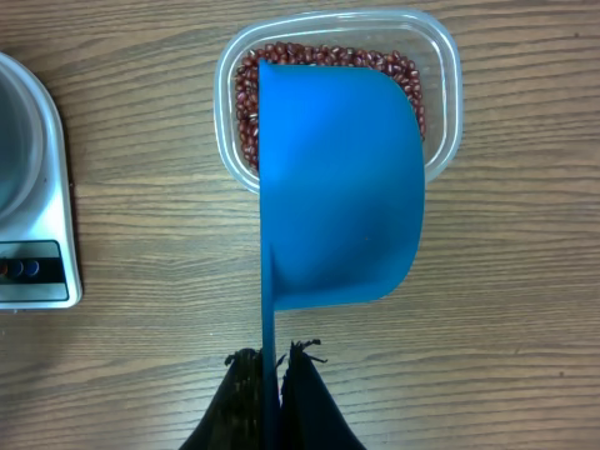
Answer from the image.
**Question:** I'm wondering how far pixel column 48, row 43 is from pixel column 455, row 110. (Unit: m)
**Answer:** 0.331 meters

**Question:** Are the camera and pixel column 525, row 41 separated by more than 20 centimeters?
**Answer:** Yes

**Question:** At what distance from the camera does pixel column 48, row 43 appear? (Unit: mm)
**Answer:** 332 millimeters

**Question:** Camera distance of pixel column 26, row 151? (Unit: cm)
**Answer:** 29.5 centimeters

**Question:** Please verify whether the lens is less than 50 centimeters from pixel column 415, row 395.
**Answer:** Yes

